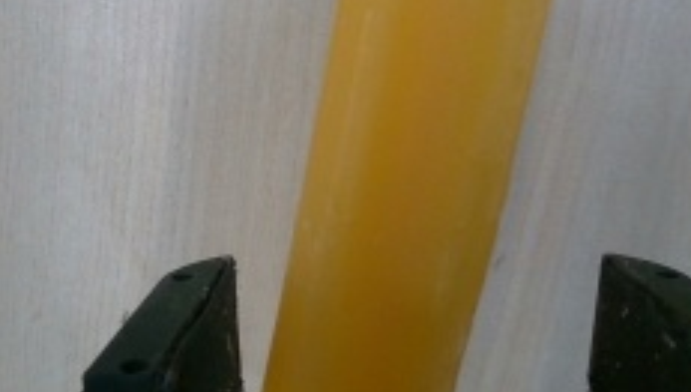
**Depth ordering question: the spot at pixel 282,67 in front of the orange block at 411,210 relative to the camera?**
No

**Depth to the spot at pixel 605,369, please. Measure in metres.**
Roughly 0.095 m

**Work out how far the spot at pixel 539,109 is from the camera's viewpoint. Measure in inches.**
Roughly 6.5 in

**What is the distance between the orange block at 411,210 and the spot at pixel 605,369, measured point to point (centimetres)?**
Roughly 4.3 cm

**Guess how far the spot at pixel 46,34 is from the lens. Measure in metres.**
Roughly 0.160 m

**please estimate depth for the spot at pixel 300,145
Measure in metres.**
Roughly 0.165 m

